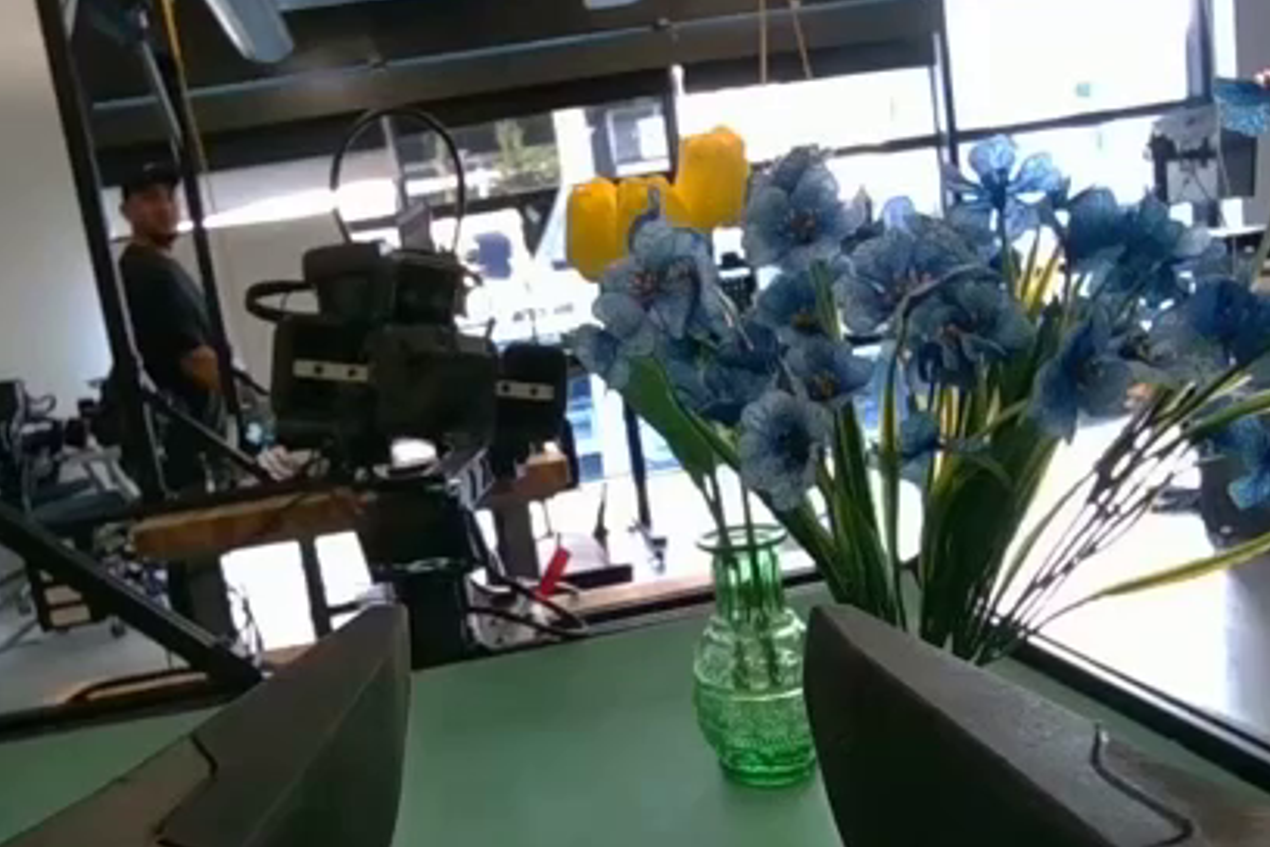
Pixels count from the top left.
To pick up the blue flower at (x=785, y=421), how wide is it across? -> Around 0.023 m across.
Camera distance of the green vase at (x=745, y=655)? -> Roughly 0.527 m from the viewpoint.
Is it the yellow bud at (x=711, y=185) or the blue flower at (x=785, y=421) that's closer to the camera? -> That's the blue flower.
The green vase at (x=745, y=655) from the yellow bud at (x=711, y=185), distance? -> The distance is about 0.239 m.
